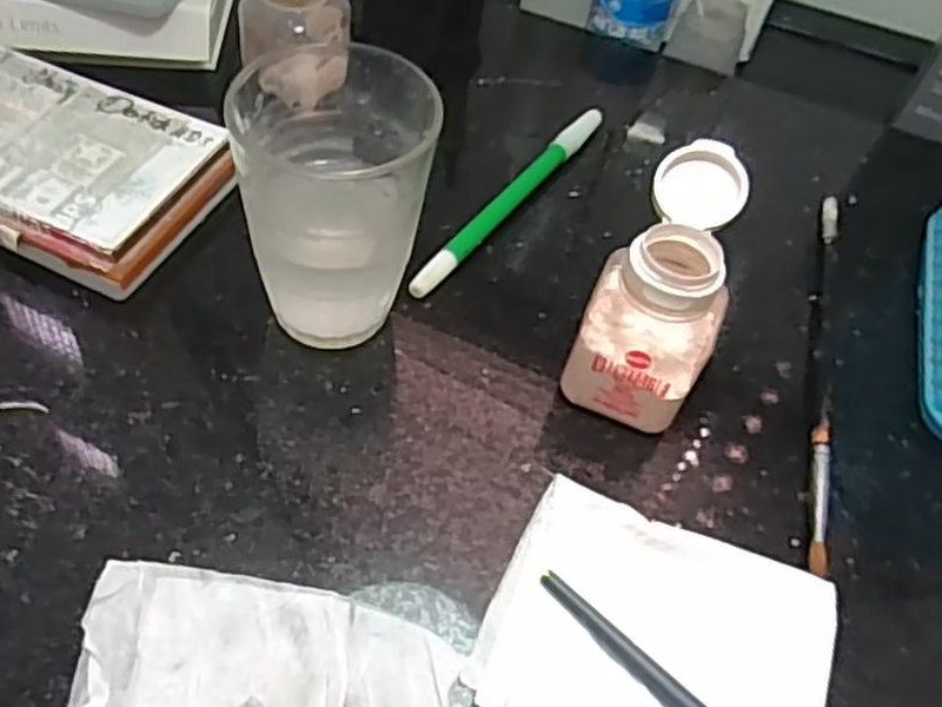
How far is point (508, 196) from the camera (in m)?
0.364
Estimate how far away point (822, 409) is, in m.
0.317
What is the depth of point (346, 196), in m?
0.273
